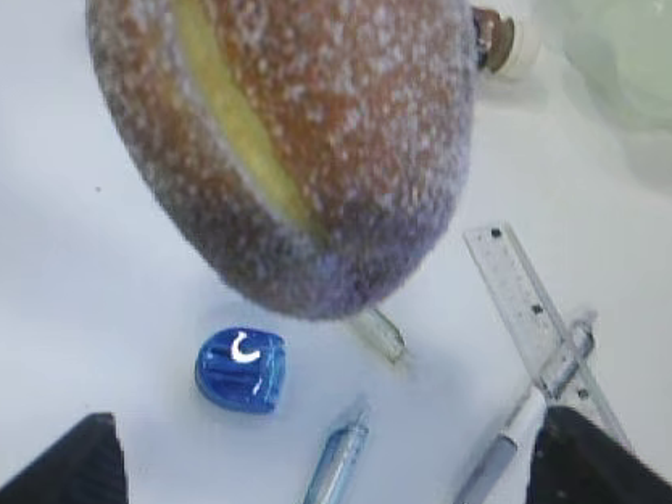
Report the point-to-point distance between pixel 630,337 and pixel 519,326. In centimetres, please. 6.7 cm
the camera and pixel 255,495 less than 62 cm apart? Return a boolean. true
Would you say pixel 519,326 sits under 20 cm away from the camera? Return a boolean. false
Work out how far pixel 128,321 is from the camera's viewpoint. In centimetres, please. 37.3 cm
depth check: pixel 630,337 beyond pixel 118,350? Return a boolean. true
